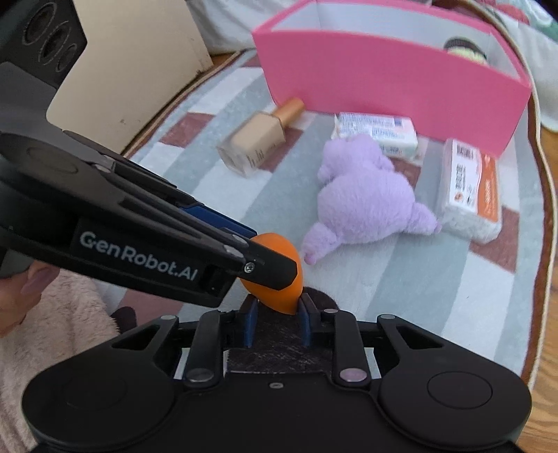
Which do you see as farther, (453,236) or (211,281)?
(453,236)

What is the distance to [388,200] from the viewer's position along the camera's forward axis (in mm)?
173

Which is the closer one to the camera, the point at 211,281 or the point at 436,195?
the point at 211,281

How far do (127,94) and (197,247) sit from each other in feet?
1.299

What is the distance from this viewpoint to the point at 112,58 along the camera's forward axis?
0.841 ft

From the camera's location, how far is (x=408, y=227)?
175 mm

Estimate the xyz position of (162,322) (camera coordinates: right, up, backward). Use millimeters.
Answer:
(-40, -29, -83)

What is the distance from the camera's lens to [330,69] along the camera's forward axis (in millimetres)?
218

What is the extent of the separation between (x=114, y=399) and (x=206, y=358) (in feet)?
0.094

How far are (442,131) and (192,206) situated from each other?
253 mm

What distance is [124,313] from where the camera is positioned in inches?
8.71

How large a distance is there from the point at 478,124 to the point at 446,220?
11.7cm

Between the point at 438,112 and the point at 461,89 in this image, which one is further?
the point at 438,112

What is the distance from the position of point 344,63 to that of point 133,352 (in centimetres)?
27.2

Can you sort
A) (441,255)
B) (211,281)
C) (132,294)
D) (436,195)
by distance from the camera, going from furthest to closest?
1. (132,294)
2. (436,195)
3. (441,255)
4. (211,281)

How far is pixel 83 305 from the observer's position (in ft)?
0.601

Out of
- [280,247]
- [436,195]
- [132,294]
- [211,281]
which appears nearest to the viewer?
[211,281]

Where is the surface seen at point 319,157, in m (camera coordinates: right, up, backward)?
(0.044, 0.085, -0.251)

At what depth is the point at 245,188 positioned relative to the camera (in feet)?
0.830

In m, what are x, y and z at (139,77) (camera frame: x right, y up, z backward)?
(-0.219, 0.265, -0.315)

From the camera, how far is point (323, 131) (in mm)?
266

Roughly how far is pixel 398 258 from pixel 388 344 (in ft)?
0.437

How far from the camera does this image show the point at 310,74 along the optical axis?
0.770 ft
